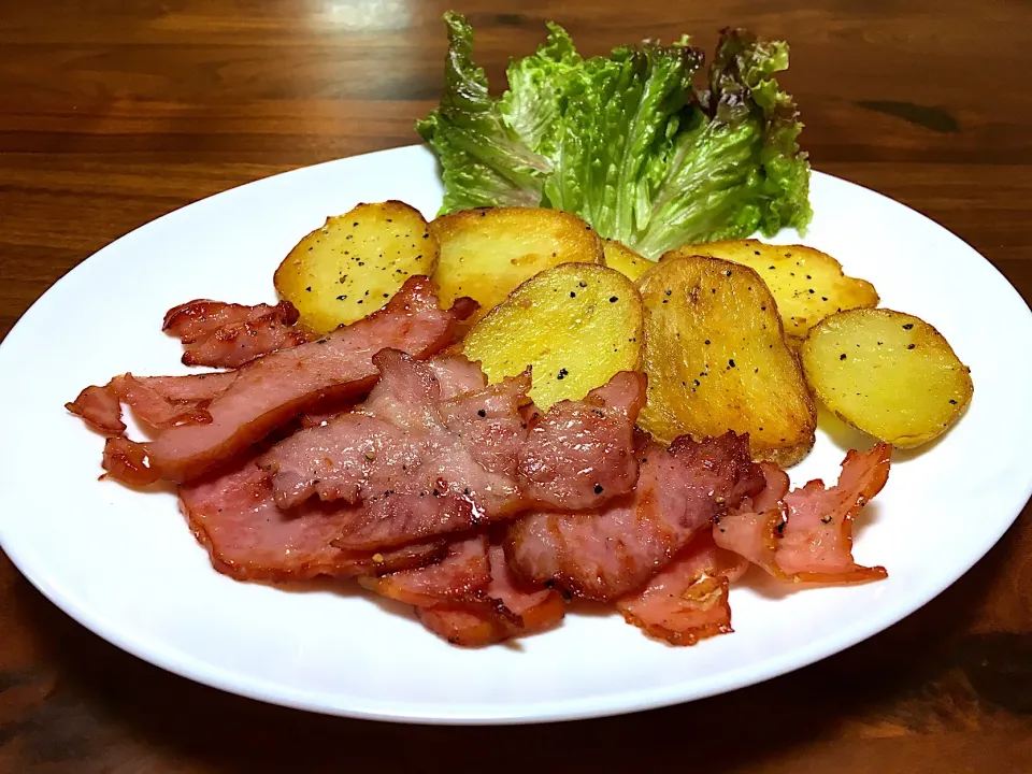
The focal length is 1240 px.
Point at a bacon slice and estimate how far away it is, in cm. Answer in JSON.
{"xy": [457, 454], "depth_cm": 29.5}
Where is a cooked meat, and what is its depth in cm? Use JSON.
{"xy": [291, 386], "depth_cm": 31.5}
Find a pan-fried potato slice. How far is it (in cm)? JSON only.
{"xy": [720, 359], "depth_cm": 33.6}
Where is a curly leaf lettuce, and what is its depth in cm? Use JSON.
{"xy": [627, 139], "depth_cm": 42.5}
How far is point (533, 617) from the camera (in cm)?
27.6
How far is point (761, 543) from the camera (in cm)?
28.2
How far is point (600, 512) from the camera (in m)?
0.292
